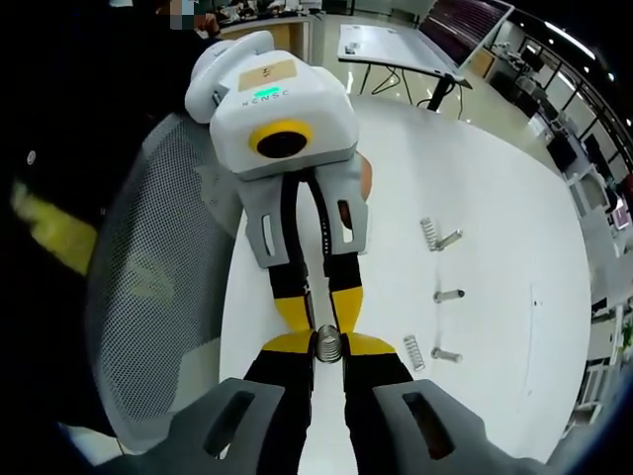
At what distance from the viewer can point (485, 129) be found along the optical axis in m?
1.64

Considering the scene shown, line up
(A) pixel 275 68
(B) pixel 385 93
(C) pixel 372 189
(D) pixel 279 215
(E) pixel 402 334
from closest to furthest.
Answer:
1. (A) pixel 275 68
2. (D) pixel 279 215
3. (E) pixel 402 334
4. (C) pixel 372 189
5. (B) pixel 385 93

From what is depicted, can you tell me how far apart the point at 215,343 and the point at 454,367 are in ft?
1.21

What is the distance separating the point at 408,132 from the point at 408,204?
19.0 cm

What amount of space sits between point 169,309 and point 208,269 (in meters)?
0.09

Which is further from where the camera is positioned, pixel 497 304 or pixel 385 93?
pixel 385 93

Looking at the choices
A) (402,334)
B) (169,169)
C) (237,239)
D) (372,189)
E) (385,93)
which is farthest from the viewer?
(385,93)

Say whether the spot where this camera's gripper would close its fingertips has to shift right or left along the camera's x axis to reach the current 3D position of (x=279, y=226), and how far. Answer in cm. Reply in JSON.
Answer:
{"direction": "left", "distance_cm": 3.3}

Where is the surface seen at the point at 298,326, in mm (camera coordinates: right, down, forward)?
(-18, 56, 133)

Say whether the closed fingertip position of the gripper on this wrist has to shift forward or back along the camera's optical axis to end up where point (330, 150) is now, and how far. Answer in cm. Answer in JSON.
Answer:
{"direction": "back", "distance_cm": 2.0}

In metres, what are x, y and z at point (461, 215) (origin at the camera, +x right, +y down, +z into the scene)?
(0.241, -0.048, 0.313)

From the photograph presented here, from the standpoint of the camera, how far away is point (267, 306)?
0.26 m

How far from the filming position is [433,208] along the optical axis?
0.31m

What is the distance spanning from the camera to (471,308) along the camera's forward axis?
0.849 ft

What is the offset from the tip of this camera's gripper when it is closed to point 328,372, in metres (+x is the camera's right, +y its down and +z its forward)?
(0.001, 0.103, 0.104)

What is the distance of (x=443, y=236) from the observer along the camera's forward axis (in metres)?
0.30

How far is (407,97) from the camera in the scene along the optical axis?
1657mm

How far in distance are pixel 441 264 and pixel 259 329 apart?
274 millimetres

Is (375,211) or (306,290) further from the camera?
(375,211)

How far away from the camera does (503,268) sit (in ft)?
0.93

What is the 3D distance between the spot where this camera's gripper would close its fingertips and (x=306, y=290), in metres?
0.04

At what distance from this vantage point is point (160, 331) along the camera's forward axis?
17.7cm

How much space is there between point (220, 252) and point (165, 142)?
0.18 meters

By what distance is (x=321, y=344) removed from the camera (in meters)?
0.11

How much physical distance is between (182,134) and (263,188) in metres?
0.19

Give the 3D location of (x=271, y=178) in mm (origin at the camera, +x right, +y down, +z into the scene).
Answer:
(-34, -41, 128)

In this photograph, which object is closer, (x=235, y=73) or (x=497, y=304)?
(x=235, y=73)
